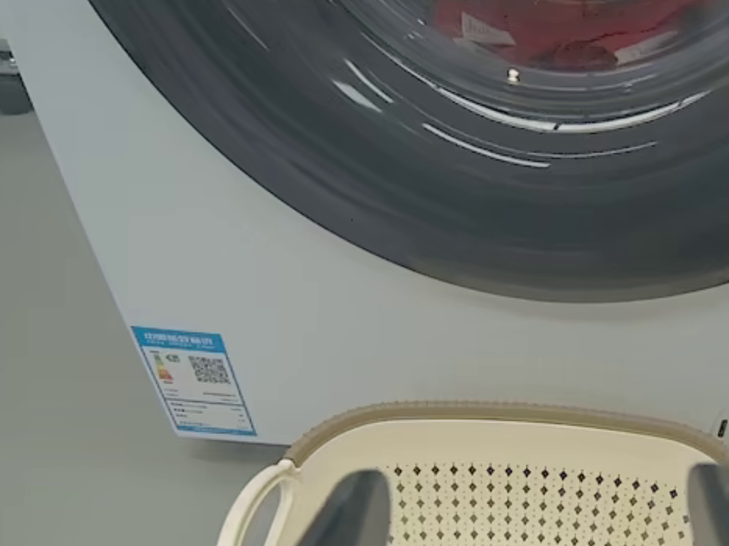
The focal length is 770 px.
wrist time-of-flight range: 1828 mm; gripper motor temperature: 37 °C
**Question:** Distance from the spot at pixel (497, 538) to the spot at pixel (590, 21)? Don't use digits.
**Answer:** thirty centimetres

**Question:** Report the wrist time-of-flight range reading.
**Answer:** The wrist time-of-flight range reads 1828 mm.

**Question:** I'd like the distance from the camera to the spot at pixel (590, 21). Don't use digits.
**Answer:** thirty-seven centimetres

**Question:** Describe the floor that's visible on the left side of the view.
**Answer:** plain, smooth grey floor

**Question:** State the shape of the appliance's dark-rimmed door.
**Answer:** round

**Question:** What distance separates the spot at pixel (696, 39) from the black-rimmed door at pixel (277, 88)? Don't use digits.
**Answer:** nineteen centimetres

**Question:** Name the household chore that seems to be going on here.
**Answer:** doing laundry

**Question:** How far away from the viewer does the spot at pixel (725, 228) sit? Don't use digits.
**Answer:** thirty-three centimetres

